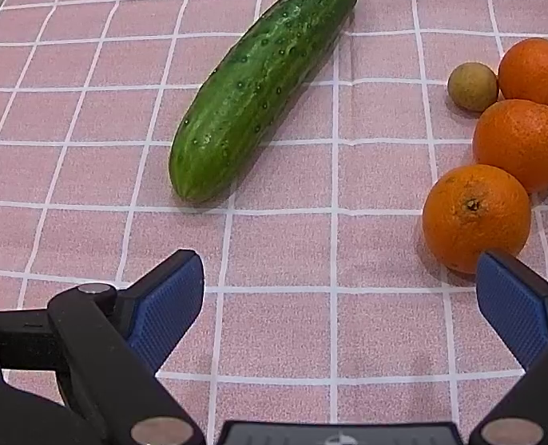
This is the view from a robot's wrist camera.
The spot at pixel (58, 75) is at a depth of 32.8cm.
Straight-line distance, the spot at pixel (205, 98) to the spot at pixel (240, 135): 2.3cm.
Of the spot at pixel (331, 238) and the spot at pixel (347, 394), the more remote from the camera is the spot at pixel (331, 238).
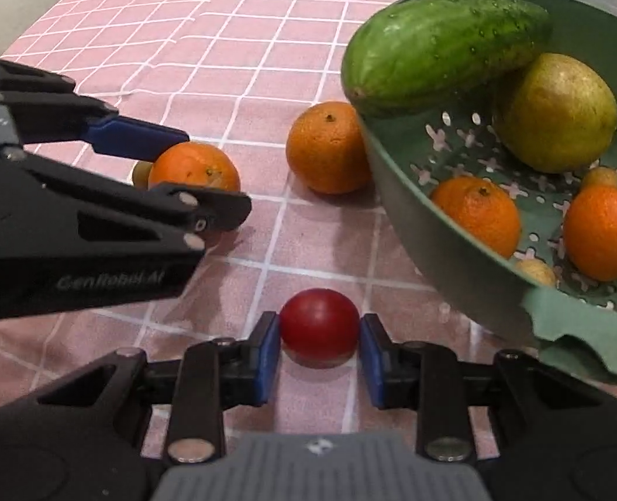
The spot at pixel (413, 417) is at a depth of 15.4cm.
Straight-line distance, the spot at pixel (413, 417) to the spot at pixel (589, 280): 10.7cm.
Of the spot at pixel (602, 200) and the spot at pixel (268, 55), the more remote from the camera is the spot at pixel (268, 55).
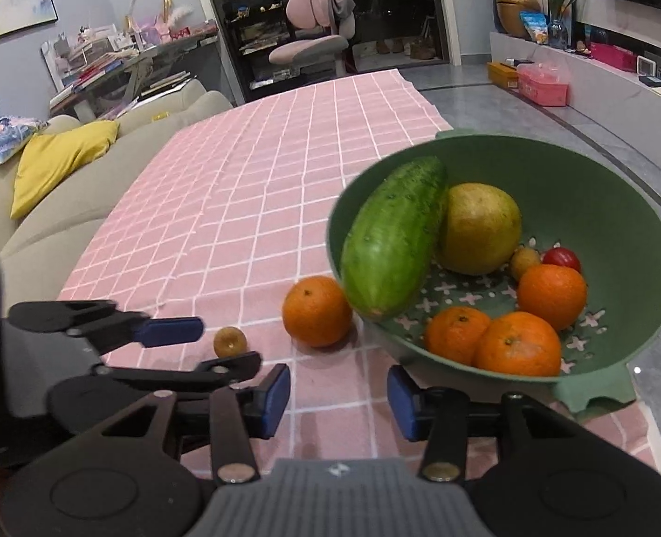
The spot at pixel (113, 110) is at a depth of 127.3cm.
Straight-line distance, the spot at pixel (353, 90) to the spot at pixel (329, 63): 162.2cm.
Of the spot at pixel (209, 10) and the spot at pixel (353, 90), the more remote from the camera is the spot at pixel (209, 10).
